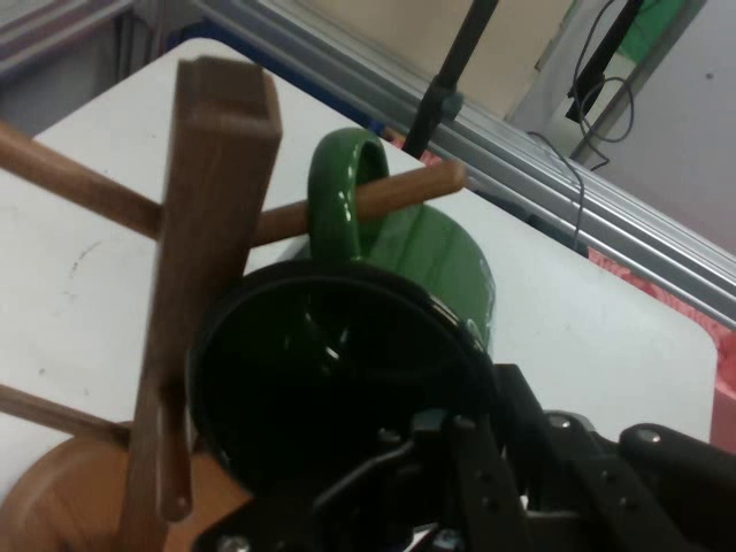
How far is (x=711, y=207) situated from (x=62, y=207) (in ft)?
2.903

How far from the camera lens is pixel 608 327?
64.5cm

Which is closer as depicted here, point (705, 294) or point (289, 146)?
point (289, 146)

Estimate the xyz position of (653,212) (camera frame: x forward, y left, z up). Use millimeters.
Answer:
(894, -363, 81)

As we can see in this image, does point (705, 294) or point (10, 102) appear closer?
point (10, 102)

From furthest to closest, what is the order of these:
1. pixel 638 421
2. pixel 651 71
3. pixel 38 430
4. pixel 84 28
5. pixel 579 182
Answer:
pixel 651 71
pixel 579 182
pixel 84 28
pixel 638 421
pixel 38 430

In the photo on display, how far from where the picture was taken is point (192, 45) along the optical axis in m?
0.705

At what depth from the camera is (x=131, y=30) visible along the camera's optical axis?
3.165 feet

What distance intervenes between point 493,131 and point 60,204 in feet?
1.790

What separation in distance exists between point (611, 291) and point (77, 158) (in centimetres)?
49.5

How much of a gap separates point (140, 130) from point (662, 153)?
2.413 feet

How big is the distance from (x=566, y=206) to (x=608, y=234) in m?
0.063

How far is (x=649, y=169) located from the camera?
1.022m

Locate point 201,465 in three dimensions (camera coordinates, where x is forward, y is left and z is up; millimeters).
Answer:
(426, 102, -116)

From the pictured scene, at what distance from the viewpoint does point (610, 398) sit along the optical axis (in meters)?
0.588

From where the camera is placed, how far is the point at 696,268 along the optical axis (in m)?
0.869

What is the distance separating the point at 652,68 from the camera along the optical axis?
97.8 centimetres

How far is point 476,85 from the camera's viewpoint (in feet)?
2.920

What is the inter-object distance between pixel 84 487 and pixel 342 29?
69.5 centimetres

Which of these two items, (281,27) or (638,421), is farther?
(281,27)

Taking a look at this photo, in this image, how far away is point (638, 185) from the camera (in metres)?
1.038

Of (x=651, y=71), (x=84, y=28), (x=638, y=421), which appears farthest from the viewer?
(x=651, y=71)

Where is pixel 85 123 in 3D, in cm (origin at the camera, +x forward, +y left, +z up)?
(58.9, 23.8, 12.8)
